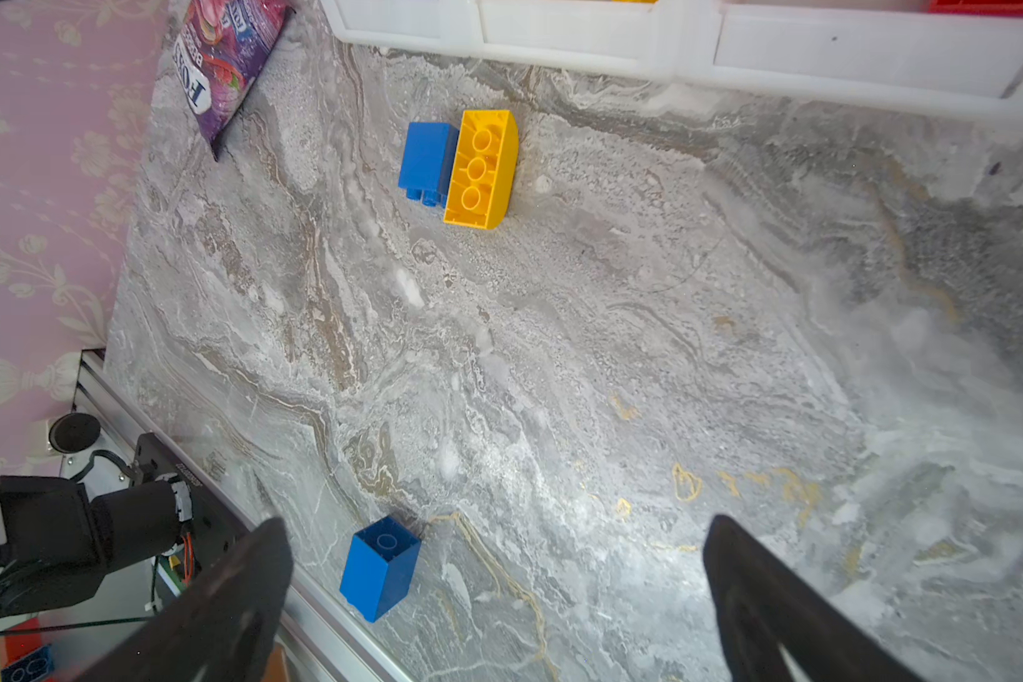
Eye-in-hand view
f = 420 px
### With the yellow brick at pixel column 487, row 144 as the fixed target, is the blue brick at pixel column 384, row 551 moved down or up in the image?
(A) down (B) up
(B) up

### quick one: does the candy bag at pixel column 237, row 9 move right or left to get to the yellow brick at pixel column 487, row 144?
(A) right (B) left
(A) right

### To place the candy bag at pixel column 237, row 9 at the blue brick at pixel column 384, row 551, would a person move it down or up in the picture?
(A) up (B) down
(B) down

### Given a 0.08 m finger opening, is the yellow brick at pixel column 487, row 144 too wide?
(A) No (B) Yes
(A) No

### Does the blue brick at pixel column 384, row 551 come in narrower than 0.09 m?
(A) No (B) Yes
(B) Yes

